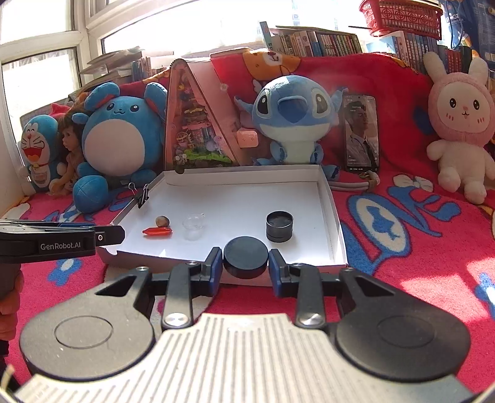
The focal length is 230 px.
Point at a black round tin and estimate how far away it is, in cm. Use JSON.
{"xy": [279, 226], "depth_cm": 27.1}
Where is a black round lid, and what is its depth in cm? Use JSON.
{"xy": [246, 256], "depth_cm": 12.5}
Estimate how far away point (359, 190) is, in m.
0.356
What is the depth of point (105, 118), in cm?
39.7
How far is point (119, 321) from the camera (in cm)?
5.1
